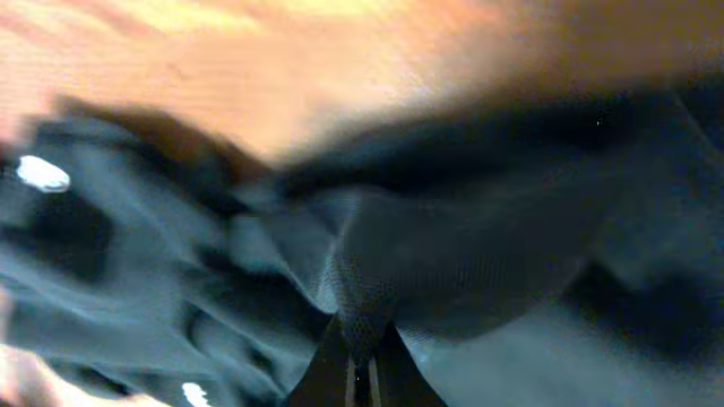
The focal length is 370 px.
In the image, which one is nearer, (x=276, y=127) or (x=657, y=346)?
(x=657, y=346)

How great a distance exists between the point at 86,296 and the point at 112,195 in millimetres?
53

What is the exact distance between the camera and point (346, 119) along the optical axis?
15.1 centimetres

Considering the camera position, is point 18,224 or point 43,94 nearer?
point 18,224

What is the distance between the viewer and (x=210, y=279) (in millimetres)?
164

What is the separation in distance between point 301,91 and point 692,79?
131mm

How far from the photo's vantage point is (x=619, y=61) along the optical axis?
4.36 inches

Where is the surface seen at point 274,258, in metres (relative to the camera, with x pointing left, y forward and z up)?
(0.035, 0.154, -0.024)

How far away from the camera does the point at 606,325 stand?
128 mm

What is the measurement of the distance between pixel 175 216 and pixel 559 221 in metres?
0.160

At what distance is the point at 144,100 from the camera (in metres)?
0.193

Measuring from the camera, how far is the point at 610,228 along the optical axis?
0.404 ft

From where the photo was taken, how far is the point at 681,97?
0.107m

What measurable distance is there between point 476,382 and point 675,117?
0.399 feet

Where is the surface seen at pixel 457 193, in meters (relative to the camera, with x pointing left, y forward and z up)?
(-0.036, 0.134, 0.003)

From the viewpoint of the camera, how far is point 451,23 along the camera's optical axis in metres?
0.126

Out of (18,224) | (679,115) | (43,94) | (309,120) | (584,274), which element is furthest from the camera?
(43,94)
